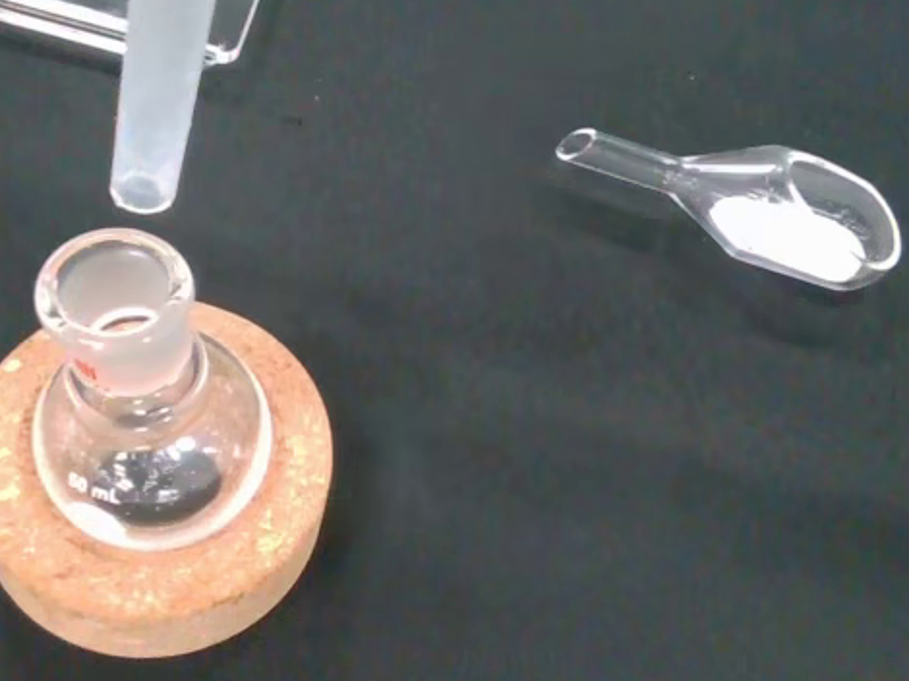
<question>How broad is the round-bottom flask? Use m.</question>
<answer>0.053 m.</answer>
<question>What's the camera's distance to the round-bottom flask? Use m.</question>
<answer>0.280 m.</answer>
